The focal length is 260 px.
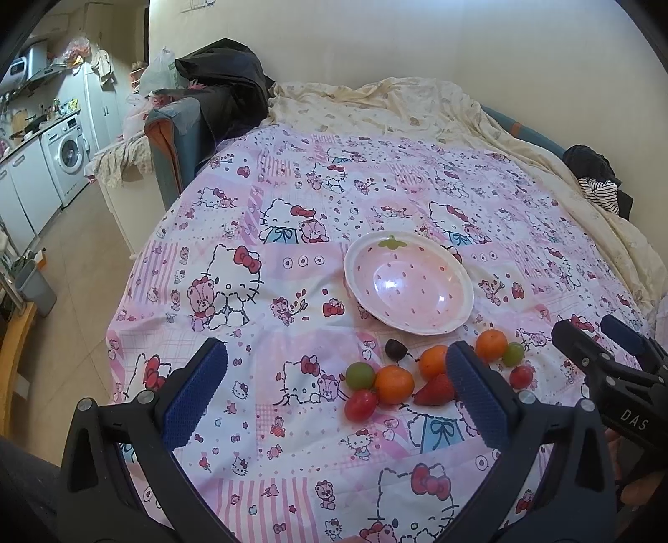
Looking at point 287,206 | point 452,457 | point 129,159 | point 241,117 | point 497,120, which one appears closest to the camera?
point 452,457

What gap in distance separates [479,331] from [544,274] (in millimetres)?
226

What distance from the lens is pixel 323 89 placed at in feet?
4.051

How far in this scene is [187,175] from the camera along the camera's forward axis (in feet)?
1.521

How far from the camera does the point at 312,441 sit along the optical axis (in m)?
0.202

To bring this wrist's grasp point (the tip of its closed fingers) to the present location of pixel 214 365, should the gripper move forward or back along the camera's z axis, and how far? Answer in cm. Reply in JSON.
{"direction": "back", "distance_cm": 3.7}

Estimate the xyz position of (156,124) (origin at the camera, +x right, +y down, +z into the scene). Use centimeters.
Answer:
(-34.2, -27.4, 34.4)

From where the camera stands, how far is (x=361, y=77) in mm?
1264

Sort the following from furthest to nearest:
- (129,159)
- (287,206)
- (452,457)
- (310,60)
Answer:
(310,60) > (129,159) > (287,206) > (452,457)

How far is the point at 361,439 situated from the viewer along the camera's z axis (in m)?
0.197

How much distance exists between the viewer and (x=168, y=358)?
0.704 feet

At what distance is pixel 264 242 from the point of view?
1.204 ft

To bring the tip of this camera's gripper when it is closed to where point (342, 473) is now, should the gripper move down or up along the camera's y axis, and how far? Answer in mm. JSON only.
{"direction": "down", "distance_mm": 136}

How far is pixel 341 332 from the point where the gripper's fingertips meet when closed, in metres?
0.167

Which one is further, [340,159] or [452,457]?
[340,159]

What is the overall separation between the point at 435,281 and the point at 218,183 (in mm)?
415

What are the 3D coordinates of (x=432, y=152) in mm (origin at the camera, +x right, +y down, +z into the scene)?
(335, -402, 787)

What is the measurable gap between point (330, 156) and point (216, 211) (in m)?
0.382

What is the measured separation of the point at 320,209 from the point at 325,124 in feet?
2.236

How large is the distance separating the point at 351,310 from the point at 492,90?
167.8 cm

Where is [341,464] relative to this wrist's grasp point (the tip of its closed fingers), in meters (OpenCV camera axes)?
(0.005, 0.131, 0.041)

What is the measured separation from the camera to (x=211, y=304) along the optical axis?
0.969ft

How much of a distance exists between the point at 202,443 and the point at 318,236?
1.043ft

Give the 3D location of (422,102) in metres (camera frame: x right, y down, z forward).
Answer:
(0.496, -0.949, 1.196)

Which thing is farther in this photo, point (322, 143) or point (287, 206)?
point (322, 143)

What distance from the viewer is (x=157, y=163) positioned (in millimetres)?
411

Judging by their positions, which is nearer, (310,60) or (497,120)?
(497,120)
